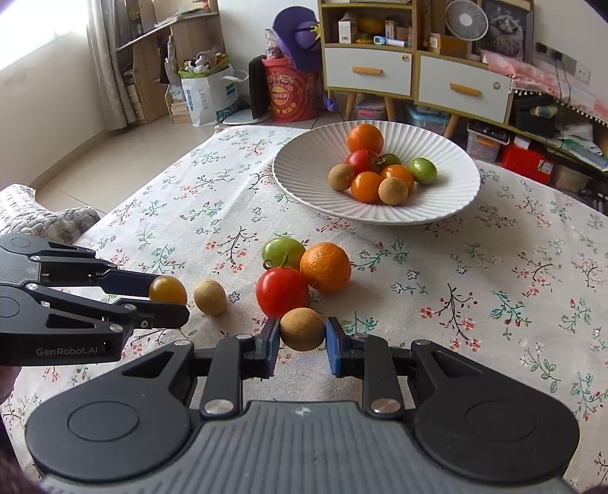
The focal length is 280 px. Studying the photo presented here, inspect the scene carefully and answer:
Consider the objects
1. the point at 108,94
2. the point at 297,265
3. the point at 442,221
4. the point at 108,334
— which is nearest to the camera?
the point at 108,334

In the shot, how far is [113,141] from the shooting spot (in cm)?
162.0

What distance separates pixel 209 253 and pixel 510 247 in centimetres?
28.6

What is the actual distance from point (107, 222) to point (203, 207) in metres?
0.151

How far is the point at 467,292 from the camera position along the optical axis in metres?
0.192

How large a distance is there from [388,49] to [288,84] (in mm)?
510

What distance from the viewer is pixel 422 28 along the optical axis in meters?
0.725

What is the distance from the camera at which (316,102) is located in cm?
125.2

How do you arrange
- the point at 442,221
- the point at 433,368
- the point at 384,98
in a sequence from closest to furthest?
1. the point at 433,368
2. the point at 442,221
3. the point at 384,98

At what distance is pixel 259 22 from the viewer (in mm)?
1116

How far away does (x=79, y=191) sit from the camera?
115.4 centimetres

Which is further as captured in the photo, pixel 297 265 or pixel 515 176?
pixel 515 176

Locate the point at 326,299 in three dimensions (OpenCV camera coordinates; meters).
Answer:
(0.018, 0.030, 0.204)

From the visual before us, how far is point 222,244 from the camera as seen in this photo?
0.842ft

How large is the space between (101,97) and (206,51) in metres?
1.042

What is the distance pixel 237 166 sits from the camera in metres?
0.360

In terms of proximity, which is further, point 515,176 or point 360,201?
point 515,176

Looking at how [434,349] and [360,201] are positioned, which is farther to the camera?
[360,201]

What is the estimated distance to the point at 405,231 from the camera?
240 mm

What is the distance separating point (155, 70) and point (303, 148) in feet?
6.750

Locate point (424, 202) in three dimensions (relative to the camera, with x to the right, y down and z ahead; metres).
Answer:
(0.109, -0.049, 0.231)

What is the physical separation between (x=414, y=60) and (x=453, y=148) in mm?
834

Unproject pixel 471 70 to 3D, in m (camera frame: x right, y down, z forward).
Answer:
(0.601, -0.663, 0.700)
